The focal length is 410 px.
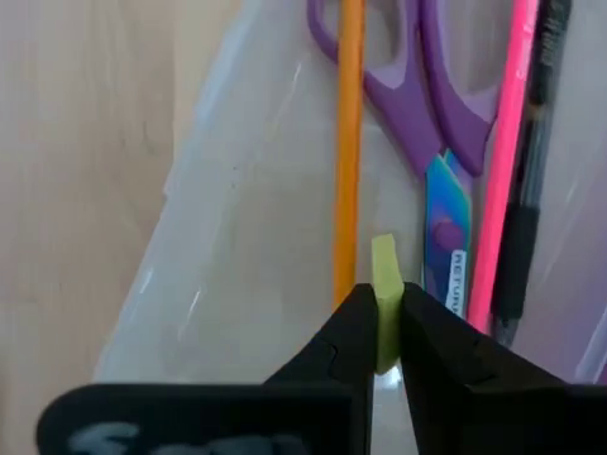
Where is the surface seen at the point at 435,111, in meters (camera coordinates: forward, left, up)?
(0.128, -0.043, 0.037)

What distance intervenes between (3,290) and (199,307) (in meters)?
0.071

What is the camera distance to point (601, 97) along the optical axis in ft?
0.443

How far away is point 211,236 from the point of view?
0.502 feet

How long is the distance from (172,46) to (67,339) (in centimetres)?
11.3

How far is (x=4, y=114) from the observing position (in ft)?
0.502

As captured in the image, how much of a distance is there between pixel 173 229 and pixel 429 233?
91mm

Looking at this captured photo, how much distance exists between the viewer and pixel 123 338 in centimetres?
15.7

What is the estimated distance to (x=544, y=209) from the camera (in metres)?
0.138

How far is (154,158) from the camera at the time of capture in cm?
15.2

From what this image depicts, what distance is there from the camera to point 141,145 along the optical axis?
15.2cm

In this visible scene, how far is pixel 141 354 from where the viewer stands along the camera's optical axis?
15.8 cm

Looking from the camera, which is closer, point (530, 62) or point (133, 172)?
point (530, 62)

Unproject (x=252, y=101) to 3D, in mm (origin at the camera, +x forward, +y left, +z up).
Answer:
(149, 18, 45)

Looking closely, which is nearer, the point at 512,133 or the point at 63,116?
the point at 512,133

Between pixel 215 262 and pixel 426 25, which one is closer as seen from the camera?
pixel 426 25

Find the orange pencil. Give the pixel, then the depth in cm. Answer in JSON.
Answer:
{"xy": [347, 139], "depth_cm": 13.0}

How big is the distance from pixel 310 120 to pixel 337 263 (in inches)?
2.05
